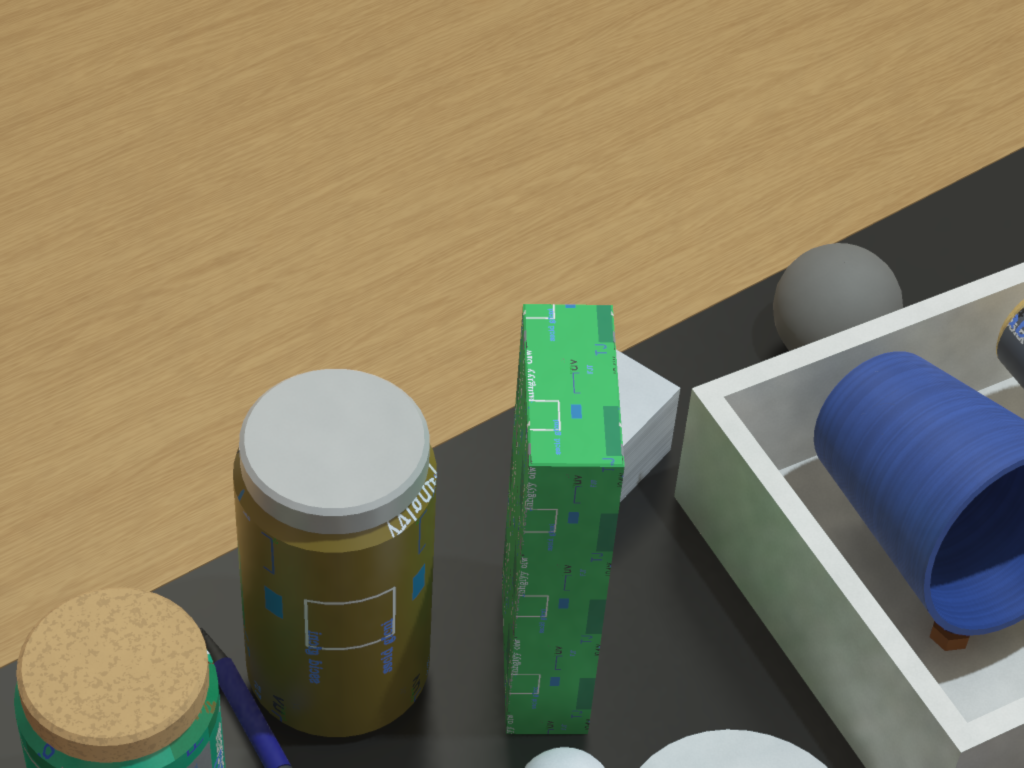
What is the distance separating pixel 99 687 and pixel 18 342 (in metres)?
1.272

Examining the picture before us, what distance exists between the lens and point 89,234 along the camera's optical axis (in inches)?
84.02

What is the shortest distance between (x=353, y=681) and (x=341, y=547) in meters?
0.088

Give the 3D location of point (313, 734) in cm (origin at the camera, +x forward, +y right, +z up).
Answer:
(93.9, -8.1, -14.3)

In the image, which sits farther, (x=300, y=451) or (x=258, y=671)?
(x=258, y=671)

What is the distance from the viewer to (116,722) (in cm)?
80.5

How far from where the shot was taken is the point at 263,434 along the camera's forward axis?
33.53 inches

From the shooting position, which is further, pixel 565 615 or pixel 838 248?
pixel 838 248

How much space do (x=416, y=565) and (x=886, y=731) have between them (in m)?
0.204

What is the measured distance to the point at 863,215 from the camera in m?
2.200

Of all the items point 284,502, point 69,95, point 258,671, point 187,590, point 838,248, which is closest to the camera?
point 284,502

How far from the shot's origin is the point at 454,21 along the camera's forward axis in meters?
2.355

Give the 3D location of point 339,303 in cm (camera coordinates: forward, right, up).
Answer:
(209.3, -15.7, 7.3)

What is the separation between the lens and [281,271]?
2.115 metres

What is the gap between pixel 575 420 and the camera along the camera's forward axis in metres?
0.829

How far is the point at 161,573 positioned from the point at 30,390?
23.4 centimetres

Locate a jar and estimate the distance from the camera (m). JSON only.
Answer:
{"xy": [336, 550], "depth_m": 0.843}

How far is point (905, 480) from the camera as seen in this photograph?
92.6cm
